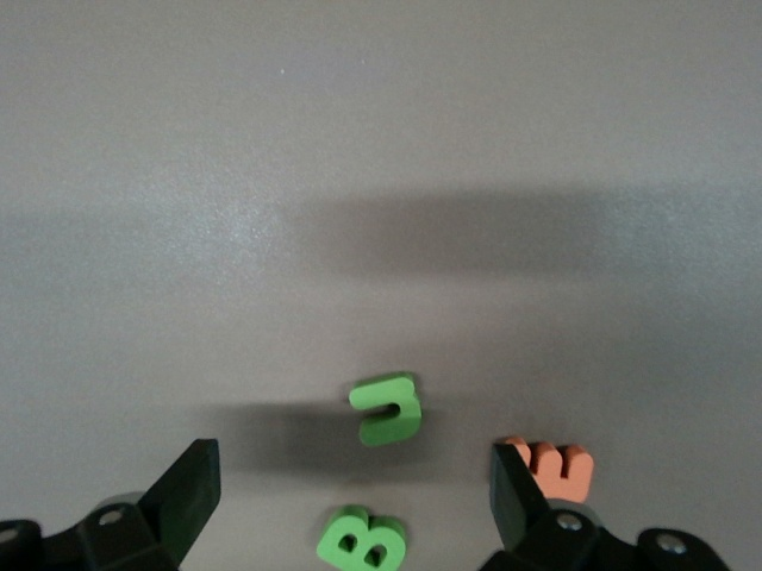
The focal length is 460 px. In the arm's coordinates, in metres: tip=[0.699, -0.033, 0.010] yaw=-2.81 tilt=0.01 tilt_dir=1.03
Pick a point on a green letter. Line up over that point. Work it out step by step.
Green letter: at (393, 389)
Spot straight below the gripper: (358, 448)
Gap right in the picture ≈ 0.014 m
Gap up in the picture ≈ 0.026 m
Picture right, in the arm's axes = (cos(yaw), sin(yaw)) = (cos(-2.81), sin(-2.81)) = (-0.946, -0.326)
Picture up, in the arm's axes = (-sin(yaw), cos(yaw)) = (0.326, -0.946)
Move = gap right × picture right + gap up × picture up = 0.014 × (-0.946, -0.326) + 0.026 × (0.326, -0.946) = (-0.005, -0.029) m
Target = tip + move = (0.699, -0.033) + (-0.005, -0.029) = (0.694, -0.062) m
Distance to move = √((-0.005)² + (-0.029)²) = 0.029 m
Lined up already (within 0.02 m)? 0.029 ≥ 0.02, so no
